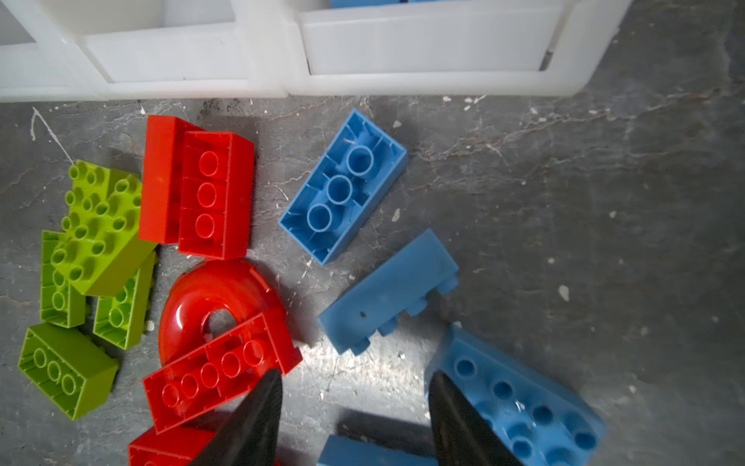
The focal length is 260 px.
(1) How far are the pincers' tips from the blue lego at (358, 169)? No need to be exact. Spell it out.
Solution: nine centimetres
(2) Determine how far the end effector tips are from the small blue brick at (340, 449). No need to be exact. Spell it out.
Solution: seven centimetres
